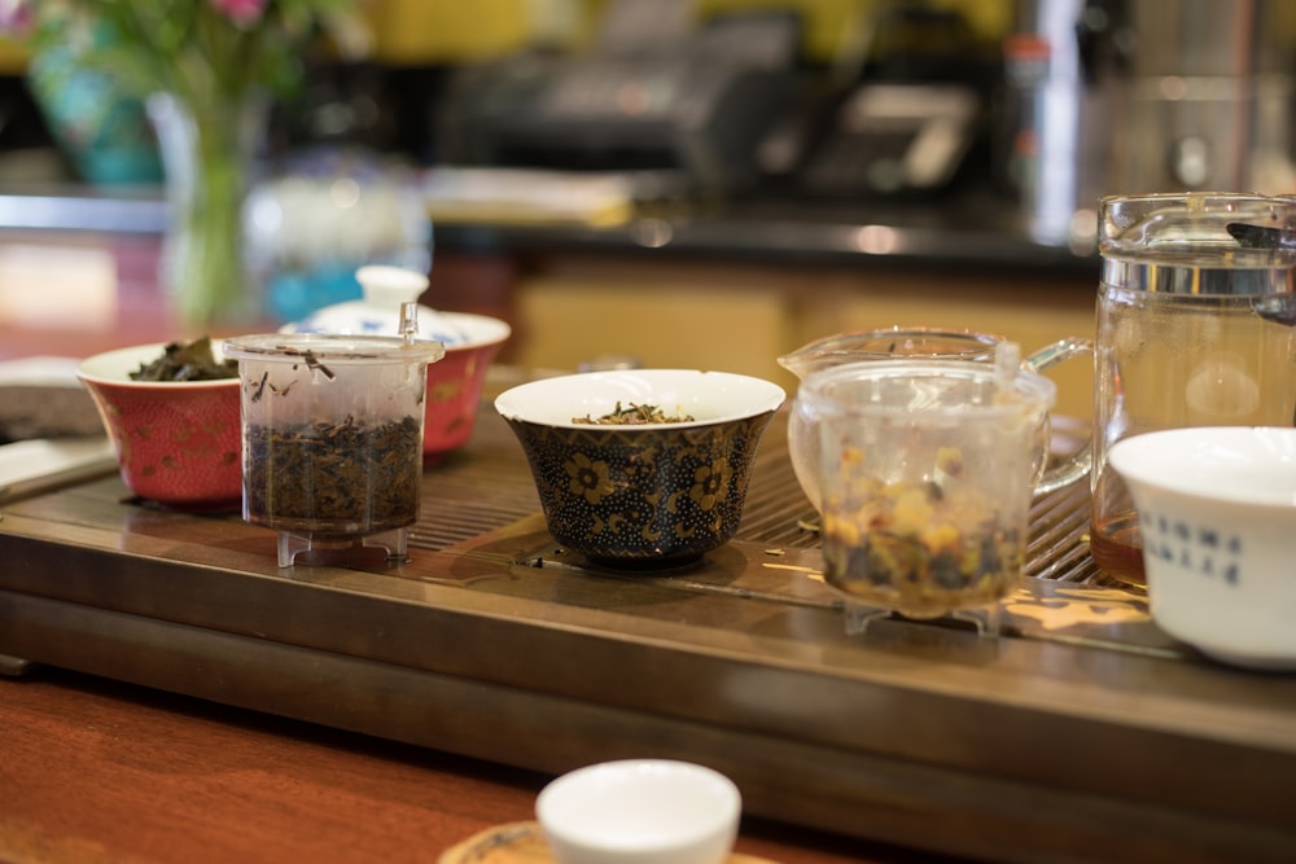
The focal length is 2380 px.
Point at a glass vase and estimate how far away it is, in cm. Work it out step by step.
Pixel: (209, 207)
Edges: (209, 99), (209, 332)
Span in pixels = 332 − 99 = 233 px
Real span ≈ 17.2 cm
Depth = focal length × real span ÷ span in pixels = 2380 × 17.2 ÷ 233 = 175.7 cm
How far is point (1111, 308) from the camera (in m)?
0.833
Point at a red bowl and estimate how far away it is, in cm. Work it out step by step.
Pixel: (169, 430)
Edges: (95, 355), (240, 500)
Span in pixels = √((240 − 95)² + (500 − 355)²) = 205 px
Real span ≈ 7.9 cm
Depth = focal length × real span ÷ span in pixels = 2380 × 7.9 ÷ 205 = 91.7 cm
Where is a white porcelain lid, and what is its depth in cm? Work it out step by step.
Pixel: (389, 311)
Edges: (285, 324), (506, 324)
Span in pixels = 506 − 285 = 221 px
Real span ≈ 9.2 cm
Depth = focal length × real span ÷ span in pixels = 2380 × 9.2 ÷ 221 = 99.1 cm
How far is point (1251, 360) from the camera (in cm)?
81.5
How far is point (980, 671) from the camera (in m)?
0.732
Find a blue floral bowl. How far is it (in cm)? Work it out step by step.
Pixel: (643, 457)
Edges: (529, 460), (754, 457)
Span in pixels = √((754 − 529)² + (460 − 457)²) = 225 px
Real span ≈ 7.8 cm
Depth = focal length × real span ÷ span in pixels = 2380 × 7.8 ÷ 225 = 82.5 cm
